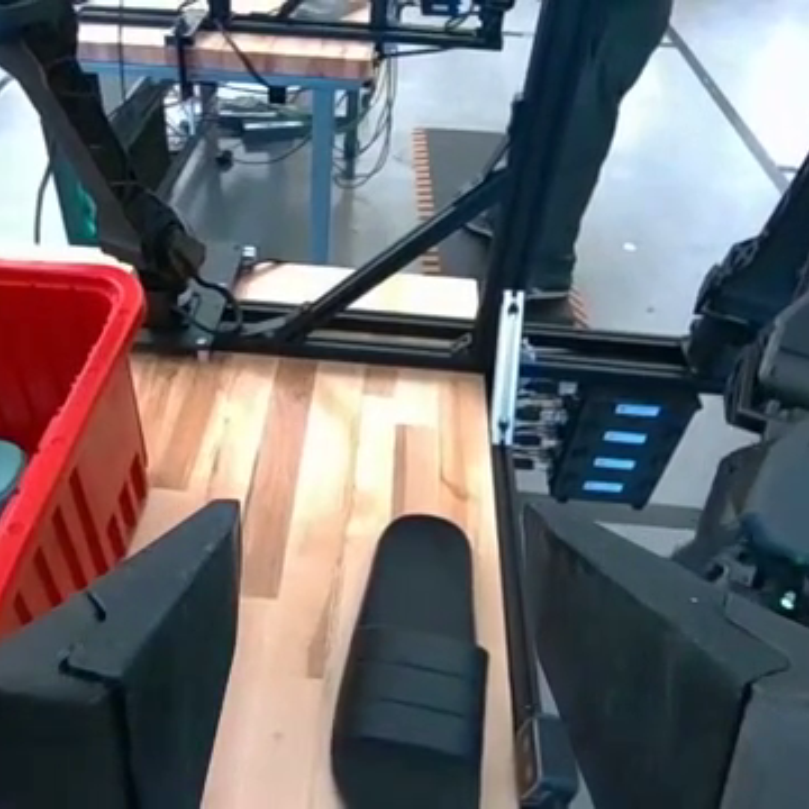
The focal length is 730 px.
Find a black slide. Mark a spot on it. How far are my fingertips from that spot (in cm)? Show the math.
Where the fingertips would meet: at (394, 538), depth ≈ 11.0 cm
Black slide: at (414, 641), depth ≈ 49.7 cm
Forward = object depth - fingertip depth = 49.7 - 11.0 = 38.7 cm
Right of the fingertips ≈ 5.0 cm
Down from the fingertips ≈ 13.8 cm
Distance = √(forward² + right² + down²) = √(38.7² + 5.0² + 13.8²) = 41.4 cm
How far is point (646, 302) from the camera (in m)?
2.530
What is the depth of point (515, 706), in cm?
53.7
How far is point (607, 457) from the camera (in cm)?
85.4
